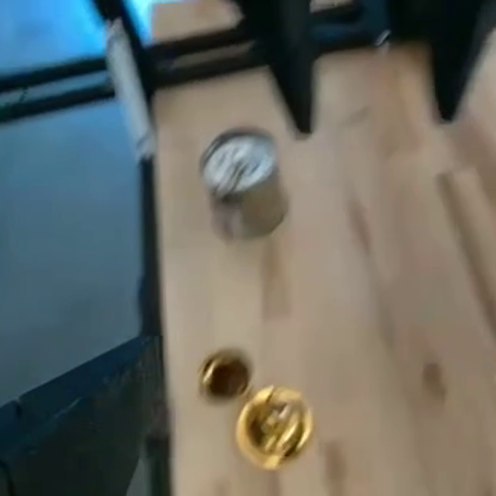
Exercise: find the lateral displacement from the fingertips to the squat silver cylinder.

Left by 66 mm.

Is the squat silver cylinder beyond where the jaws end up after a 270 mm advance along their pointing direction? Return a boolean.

True

